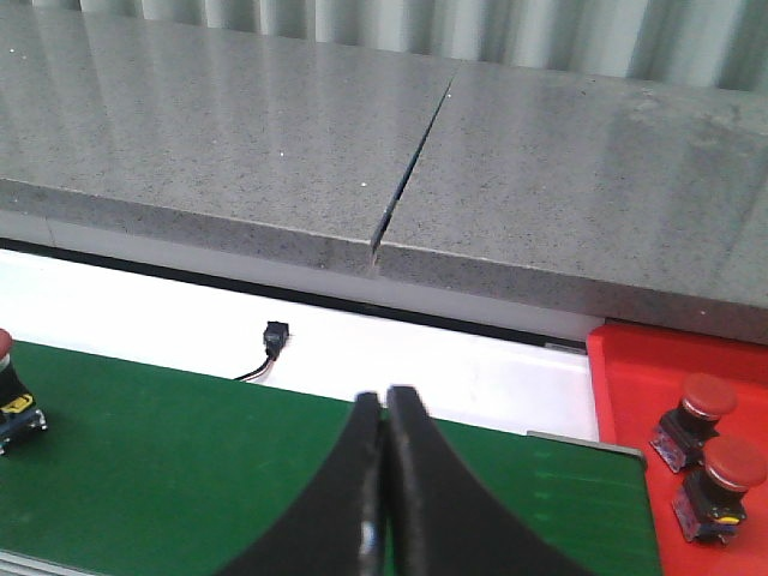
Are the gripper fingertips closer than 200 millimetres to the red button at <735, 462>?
No.
